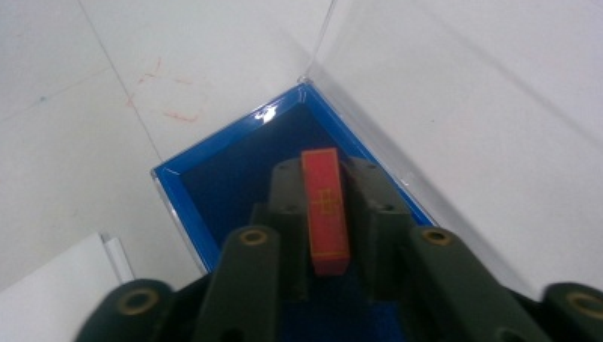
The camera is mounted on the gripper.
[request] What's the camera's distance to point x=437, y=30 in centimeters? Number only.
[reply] 19.0
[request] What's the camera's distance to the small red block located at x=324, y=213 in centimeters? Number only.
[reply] 9.1
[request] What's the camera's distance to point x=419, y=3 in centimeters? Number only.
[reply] 19.9
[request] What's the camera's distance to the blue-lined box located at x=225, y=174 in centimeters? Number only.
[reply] 14.1
